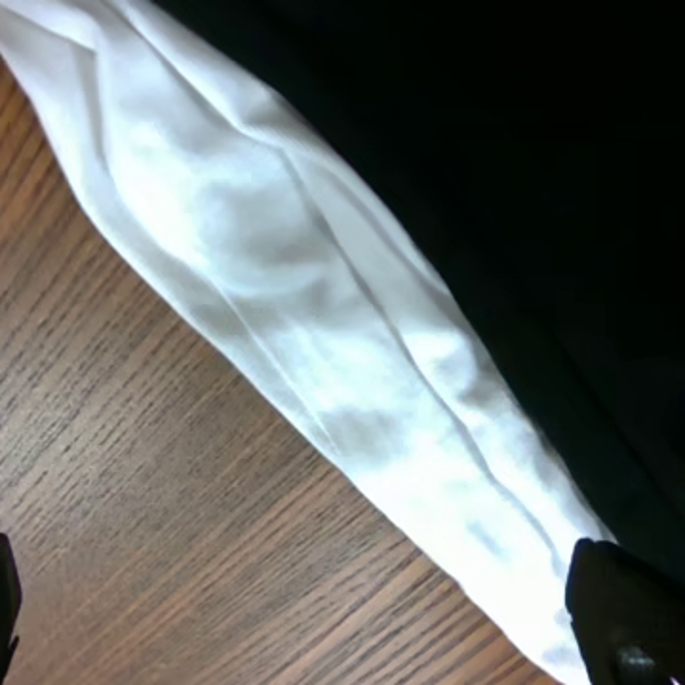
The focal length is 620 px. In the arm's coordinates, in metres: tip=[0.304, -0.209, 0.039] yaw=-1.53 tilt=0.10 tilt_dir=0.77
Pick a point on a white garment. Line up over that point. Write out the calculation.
White garment: at (225, 200)
Going straight down, the gripper lands at: (321, 417)
Offset right in the image: about -0.019 m
Offset up in the image: about 0.049 m
Image right, in the arm's axes = (cos(yaw), sin(yaw)) = (cos(-1.53), sin(-1.53)) = (0.041, -0.999)
Image up, in the arm's axes = (-sin(yaw), cos(yaw)) = (0.999, 0.041)
Move = offset right * image right + offset up * image up = -0.019 * (0.041, -0.999) + 0.049 * (0.999, 0.041) = (0.048, 0.021) m
Goal = tip + move = (0.304, -0.209) + (0.048, 0.021) = (0.352, -0.188) m
Distance to move = sqrt(0.048^2 + 0.021^2) = 0.052 m
Lined up before moving (within 0.02 m)? 0.052 >= 0.02, so no
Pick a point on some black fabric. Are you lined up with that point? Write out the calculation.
Black fabric: at (640, 162)
Going straight down, the gripper lands at: (321, 417)
Offset right in the image: about 0.058 m
Offset up in the image: about 0.057 m
Image right, in the arm's axes = (cos(yaw), sin(yaw)) = (cos(-1.53), sin(-1.53)) = (0.041, -0.999)
Image up, in the arm's axes = (-sin(yaw), cos(yaw)) = (0.999, 0.041)
Move = offset right * image right + offset up * image up = 0.058 * (0.041, -0.999) + 0.057 * (0.999, 0.041) = (0.059, -0.056) m
Goal = tip + move = (0.304, -0.209) + (0.059, -0.056) = (0.363, -0.265) m
Distance to move = sqrt(0.059^2 + (-0.056)^2) = 0.081 m
Lined up (within 0.02 m)? 0.081 >= 0.02, so no
